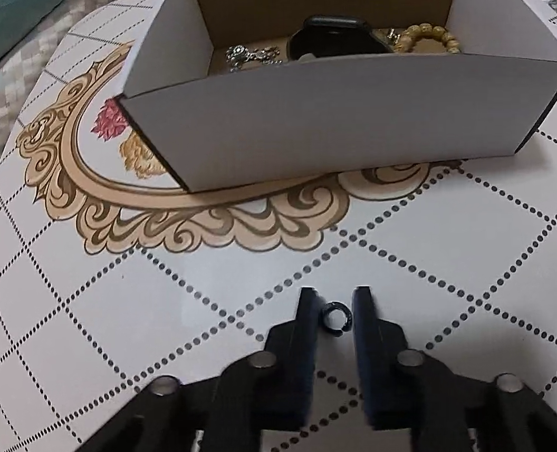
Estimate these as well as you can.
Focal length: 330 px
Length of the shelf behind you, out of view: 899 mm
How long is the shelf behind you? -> The shelf behind me is 899 mm long.
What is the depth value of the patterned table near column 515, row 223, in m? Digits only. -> 0.126
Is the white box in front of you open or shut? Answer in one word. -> Open
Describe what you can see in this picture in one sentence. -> My gripper is over a small ring-shaped object on a white patterned surface, with a white box holding a beaded bracelet, a silvery chain-like item and a dark object beyond it.
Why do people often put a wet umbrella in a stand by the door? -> It lets the umbrella drip in one place so the floor stays dry.
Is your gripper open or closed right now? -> Slightly open
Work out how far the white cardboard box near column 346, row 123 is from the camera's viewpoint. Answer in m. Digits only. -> 0.118
